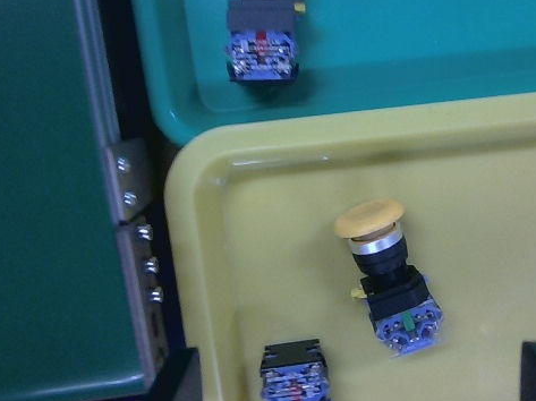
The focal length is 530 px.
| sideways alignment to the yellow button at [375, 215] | right by 18 millimeters |
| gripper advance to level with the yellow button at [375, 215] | 120 millimeters |
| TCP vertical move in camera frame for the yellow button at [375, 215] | up |
